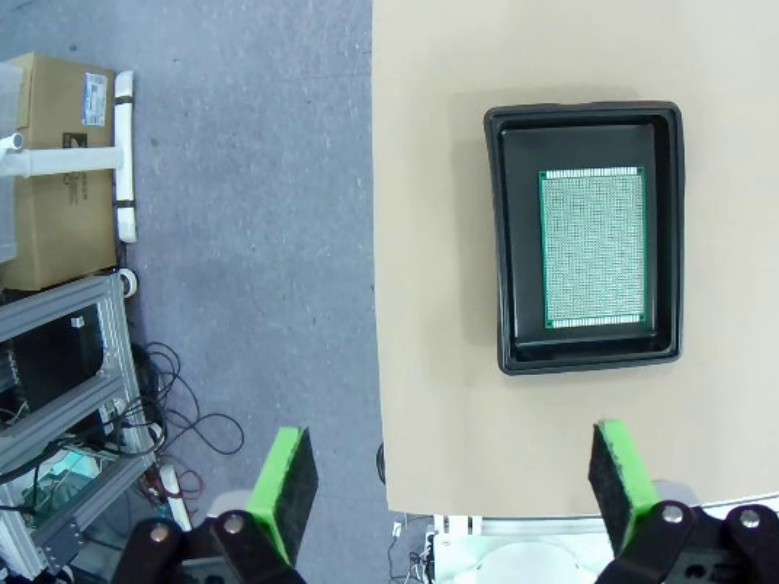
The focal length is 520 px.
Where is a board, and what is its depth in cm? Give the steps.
Location: (593, 247)
Opposite edges: (591, 169), (598, 324)
Apparent size = sqrt((598 - 591)**2 + (324 - 169)**2) = 155 px
Physical size ~ 11.9 cm
Distance from the camera = focal length * physical size / apparent size = 520 * 11.9 / 155 = 39.9 cm
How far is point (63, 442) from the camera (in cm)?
123.9
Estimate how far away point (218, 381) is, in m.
1.418
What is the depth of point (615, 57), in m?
0.353
